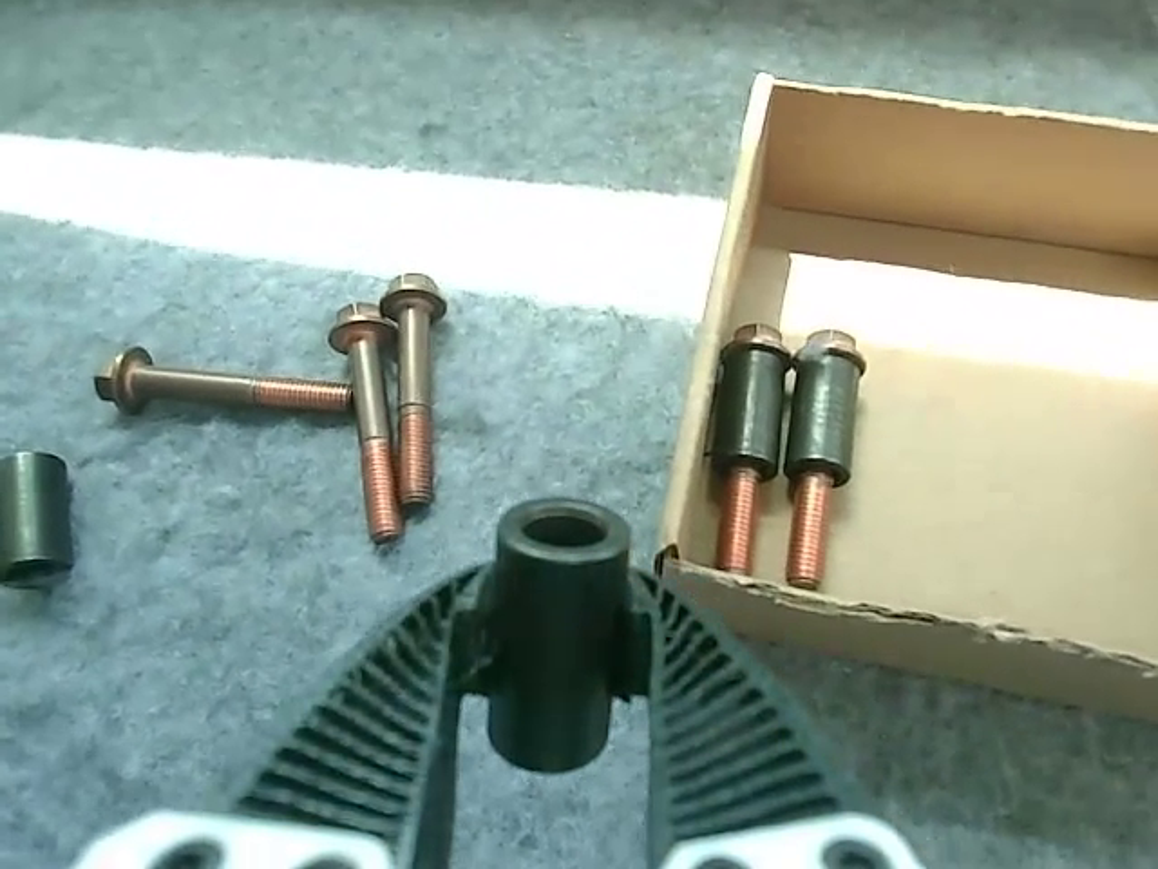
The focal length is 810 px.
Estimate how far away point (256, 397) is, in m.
0.24
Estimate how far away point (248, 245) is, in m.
0.28
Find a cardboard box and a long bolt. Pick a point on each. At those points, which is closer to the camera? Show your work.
Cardboard box: at (979, 239), depth: about 26.9 cm
Long bolt: at (131, 381), depth: about 24.1 cm
Depths: 24.1 < 26.9
Answer: long bolt
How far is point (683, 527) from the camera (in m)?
0.18
